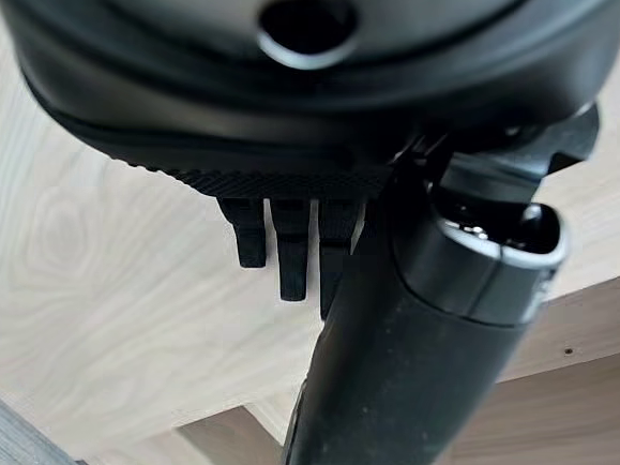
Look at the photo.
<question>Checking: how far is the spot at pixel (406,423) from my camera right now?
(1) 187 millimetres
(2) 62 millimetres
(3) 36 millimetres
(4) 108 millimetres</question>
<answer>(2)</answer>
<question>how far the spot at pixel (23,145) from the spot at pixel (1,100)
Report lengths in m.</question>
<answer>0.023 metres</answer>
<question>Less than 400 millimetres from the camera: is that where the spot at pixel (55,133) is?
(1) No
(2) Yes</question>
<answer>(2)</answer>
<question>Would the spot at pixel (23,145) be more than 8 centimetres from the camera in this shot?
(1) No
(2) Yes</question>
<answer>(2)</answer>
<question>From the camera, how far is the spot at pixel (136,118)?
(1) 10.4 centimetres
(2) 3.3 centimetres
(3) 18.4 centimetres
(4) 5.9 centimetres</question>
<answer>(4)</answer>
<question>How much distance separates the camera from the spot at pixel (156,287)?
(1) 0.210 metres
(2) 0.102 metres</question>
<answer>(1)</answer>
